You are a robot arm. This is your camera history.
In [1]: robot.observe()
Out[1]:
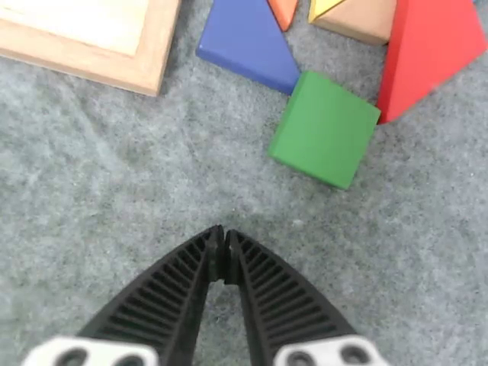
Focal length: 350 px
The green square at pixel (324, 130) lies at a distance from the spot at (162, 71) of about 6.4 cm.
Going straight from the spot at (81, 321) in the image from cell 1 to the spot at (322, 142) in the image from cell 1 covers 10.9 cm.
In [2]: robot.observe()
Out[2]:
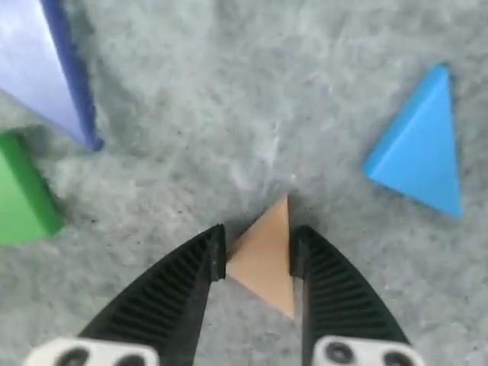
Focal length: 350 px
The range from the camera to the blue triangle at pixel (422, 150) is 10.6 cm.
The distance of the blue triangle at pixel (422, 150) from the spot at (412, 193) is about 1.5 cm.
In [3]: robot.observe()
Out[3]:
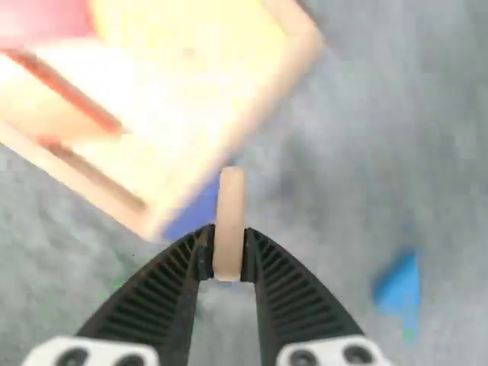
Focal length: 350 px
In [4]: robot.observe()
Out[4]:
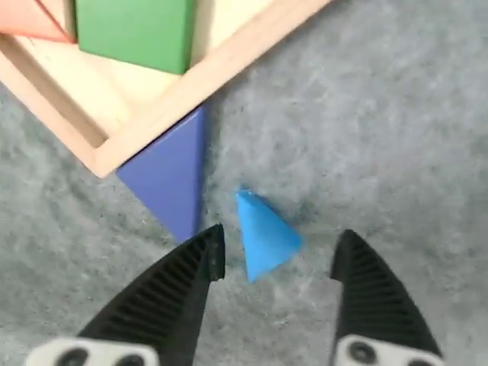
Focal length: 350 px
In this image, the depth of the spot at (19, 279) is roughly 19.1 cm.
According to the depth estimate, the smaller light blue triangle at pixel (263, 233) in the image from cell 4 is 13.9 cm from the camera.
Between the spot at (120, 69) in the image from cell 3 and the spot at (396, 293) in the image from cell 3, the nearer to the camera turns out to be the spot at (120, 69) in the image from cell 3.
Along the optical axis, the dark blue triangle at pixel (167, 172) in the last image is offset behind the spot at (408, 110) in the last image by 2.0 cm.
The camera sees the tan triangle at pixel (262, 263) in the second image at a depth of 12.6 cm.
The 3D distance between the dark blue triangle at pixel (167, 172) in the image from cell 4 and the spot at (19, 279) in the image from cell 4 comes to 12.1 cm.
